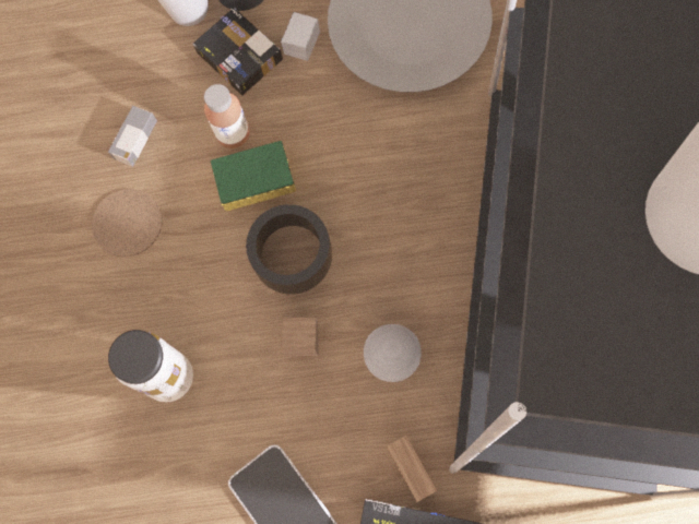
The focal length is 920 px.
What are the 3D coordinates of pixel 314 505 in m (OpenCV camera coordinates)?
(-0.040, 0.278, 1.044)

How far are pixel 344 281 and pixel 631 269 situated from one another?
0.648 metres

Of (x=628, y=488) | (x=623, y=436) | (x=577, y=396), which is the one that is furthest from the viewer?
(x=628, y=488)

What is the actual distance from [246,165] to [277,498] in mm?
402

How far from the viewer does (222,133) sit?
44.57 inches

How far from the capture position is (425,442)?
3.492 ft

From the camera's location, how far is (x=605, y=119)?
517 mm

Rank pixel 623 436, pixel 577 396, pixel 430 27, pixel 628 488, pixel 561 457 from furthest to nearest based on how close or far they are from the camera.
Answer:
1. pixel 430 27
2. pixel 628 488
3. pixel 561 457
4. pixel 623 436
5. pixel 577 396

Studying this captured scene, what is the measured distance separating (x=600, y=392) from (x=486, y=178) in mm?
680

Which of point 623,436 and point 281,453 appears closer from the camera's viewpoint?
point 623,436

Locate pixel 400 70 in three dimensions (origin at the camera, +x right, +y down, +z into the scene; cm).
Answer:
(6.6, -24.8, 118.4)

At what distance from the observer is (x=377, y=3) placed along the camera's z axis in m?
1.217

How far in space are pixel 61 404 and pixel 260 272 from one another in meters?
0.289

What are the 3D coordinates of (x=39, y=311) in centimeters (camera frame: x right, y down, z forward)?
(-38.3, 6.1, 113.2)

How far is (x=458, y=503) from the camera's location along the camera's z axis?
1044mm

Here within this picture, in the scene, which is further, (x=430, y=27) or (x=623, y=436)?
(x=430, y=27)

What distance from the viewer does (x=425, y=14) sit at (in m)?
1.209

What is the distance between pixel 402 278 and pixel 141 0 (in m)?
0.526

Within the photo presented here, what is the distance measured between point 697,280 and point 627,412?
0.082 meters

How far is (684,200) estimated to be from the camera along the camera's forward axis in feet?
1.446

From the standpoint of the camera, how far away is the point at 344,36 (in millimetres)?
1196

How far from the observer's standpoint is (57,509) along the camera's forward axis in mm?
1066

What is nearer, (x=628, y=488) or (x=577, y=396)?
(x=577, y=396)
